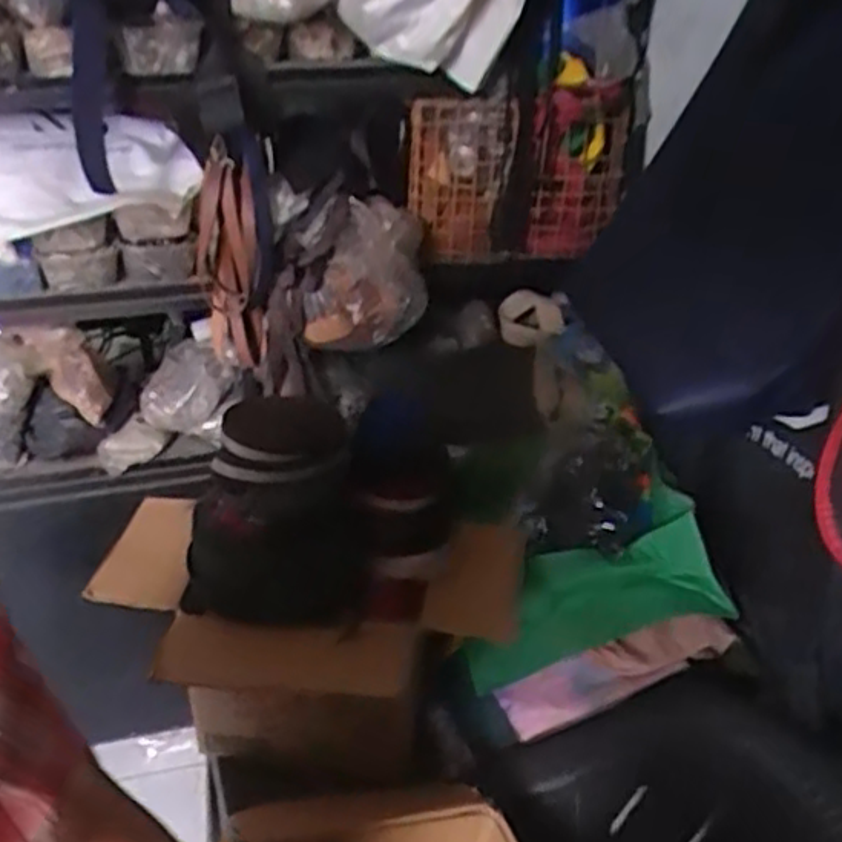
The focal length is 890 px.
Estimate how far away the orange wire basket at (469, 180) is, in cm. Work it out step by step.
Edge pixels: (464, 99), (458, 263)
True size ≈ 21.6 cm
Size in the image = √((464 - 458)² + (263 - 99)²) = 164 px
Distance from the camera = focal length × true size / size in the image = 890 × 21.6 / 164 = 117.2 cm
